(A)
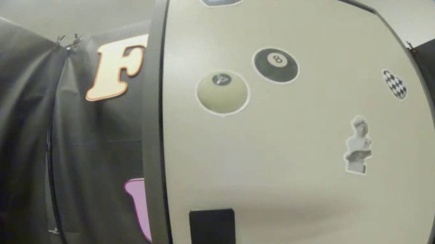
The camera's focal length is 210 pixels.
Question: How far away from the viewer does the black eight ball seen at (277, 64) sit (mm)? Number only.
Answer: 213

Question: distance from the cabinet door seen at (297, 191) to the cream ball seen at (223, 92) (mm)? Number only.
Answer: 127

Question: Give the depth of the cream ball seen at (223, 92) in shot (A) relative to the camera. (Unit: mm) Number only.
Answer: 199

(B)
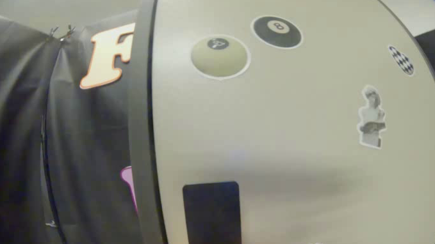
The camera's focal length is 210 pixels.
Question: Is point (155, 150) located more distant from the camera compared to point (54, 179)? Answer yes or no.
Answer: no

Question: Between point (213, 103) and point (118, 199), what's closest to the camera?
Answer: point (213, 103)

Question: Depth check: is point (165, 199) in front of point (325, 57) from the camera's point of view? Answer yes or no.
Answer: yes

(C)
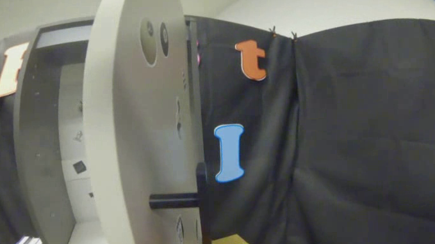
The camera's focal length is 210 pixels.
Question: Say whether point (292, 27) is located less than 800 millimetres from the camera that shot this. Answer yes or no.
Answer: no

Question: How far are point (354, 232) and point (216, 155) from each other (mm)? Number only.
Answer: 911

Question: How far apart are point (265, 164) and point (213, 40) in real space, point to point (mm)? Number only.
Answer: 934

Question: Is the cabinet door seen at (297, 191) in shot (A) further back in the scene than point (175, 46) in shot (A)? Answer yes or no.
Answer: no

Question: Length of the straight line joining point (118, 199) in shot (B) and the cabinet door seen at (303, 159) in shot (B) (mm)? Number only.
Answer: 586

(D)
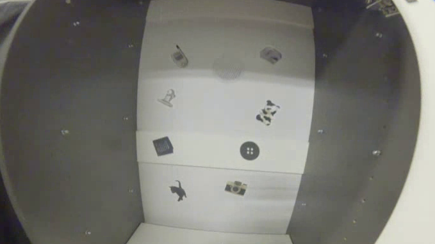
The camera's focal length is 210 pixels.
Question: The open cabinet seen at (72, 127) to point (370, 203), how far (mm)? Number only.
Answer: 412

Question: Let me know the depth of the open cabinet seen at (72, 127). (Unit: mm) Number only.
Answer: 259

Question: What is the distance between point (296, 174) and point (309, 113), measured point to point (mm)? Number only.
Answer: 167

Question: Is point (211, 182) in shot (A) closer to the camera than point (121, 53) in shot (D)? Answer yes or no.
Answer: yes

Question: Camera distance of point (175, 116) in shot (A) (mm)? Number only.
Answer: 189

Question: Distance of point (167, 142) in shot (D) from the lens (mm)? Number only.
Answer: 474

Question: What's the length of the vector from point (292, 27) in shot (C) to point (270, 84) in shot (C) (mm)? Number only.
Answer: 741

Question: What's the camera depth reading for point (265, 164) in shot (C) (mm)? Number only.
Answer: 1236

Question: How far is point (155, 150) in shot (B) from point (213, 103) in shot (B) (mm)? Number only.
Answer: 60

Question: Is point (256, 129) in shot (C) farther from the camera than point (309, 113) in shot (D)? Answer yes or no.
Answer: yes

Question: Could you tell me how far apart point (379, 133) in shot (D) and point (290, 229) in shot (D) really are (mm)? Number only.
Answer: 384

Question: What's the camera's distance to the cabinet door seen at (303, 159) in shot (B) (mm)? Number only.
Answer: 157

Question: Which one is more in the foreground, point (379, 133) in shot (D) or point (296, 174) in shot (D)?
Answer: point (379, 133) in shot (D)

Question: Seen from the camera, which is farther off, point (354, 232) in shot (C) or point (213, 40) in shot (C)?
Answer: point (213, 40) in shot (C)

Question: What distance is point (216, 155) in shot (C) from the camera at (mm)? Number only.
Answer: 1111

